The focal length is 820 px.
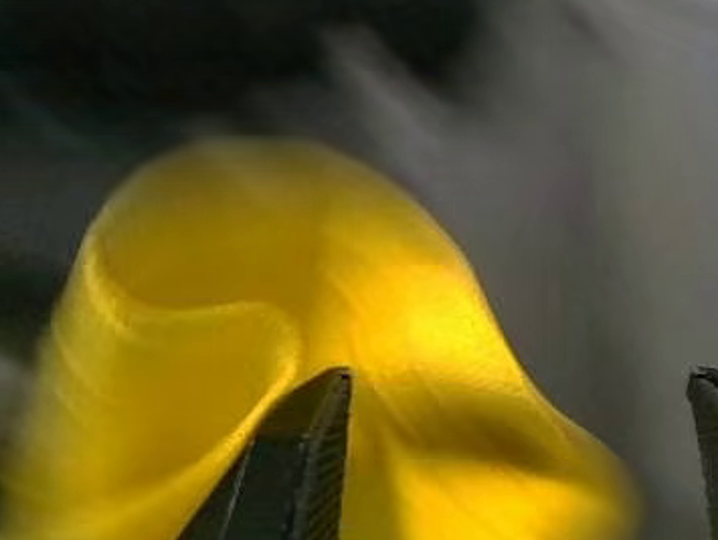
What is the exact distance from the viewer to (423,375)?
11.5cm

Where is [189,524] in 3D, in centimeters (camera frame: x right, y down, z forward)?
(-1.6, 2.4, 7.9)

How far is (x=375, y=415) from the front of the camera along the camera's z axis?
0.386 feet

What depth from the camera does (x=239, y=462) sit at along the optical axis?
0.280 ft

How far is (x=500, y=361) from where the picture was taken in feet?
0.38

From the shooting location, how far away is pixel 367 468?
0.382 ft

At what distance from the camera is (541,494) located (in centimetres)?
11.0

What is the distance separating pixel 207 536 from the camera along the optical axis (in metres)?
0.08

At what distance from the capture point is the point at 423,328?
116mm

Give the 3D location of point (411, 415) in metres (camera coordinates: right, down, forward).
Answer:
(0.008, 0.021, 0.116)

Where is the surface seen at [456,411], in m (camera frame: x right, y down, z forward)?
(0.014, 0.020, 0.114)

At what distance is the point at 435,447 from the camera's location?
11.5 cm
